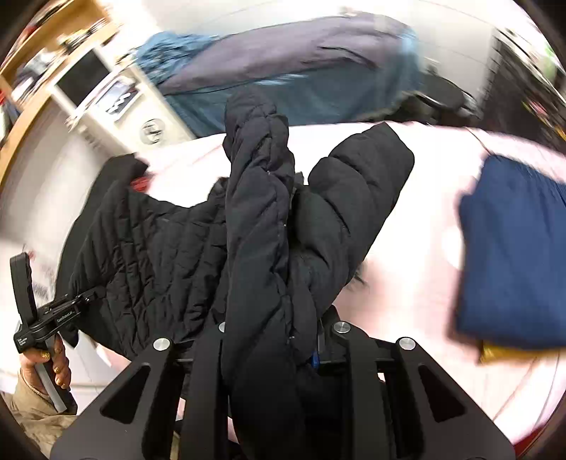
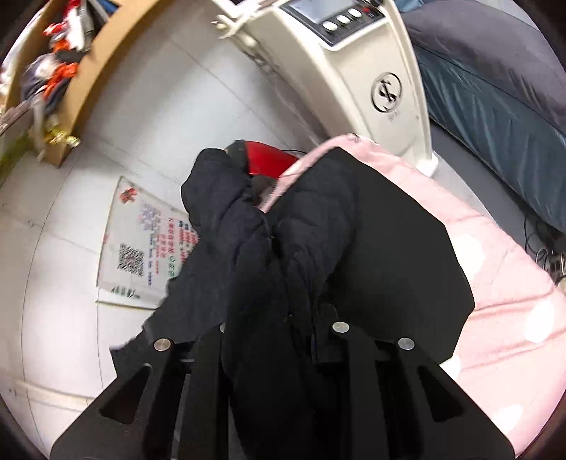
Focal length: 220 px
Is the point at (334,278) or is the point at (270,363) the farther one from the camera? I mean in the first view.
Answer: point at (334,278)
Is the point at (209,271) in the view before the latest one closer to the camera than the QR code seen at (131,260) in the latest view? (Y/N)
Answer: Y
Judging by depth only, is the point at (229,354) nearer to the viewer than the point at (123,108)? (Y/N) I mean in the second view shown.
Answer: Y
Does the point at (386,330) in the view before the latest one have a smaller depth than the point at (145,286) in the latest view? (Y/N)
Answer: Y
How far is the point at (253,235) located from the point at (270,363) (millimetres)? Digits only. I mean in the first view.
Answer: 47
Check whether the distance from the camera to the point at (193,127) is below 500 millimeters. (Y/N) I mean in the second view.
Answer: N
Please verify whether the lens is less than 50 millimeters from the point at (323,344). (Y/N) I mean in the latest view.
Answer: N
